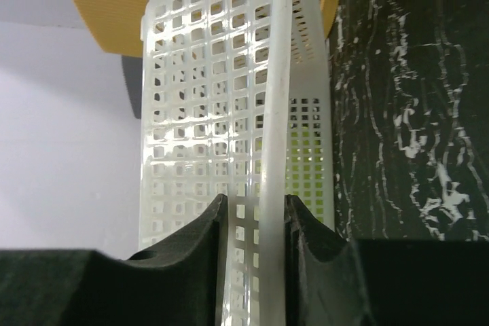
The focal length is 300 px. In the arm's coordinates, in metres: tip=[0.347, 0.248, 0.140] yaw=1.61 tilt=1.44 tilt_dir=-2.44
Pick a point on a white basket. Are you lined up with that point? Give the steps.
White basket: pixel (221, 119)
Going straight down, the gripper lands at: (467, 194)
Gap right in the image: about -0.003 m
Gap up in the image: about 0.041 m
Image right, in the arm's axes = (cos(yaw), sin(yaw)) = (cos(1.61), sin(1.61)) = (-0.039, 0.999)
Image up, in the arm's axes = (-sin(yaw), cos(yaw)) = (-0.999, -0.039)
Move = gap right * image right + gap up * image up = -0.003 * (-0.039, 0.999) + 0.041 * (-0.999, -0.039) = (-0.041, -0.005) m
New position = tip + move = (0.347, 0.248) + (-0.041, -0.005) = (0.306, 0.243) m
Length of the move = sqrt((-0.041)^2 + (-0.005)^2) = 0.041 m
Lined up (within 0.02 m)? 0.041 >= 0.02, so no
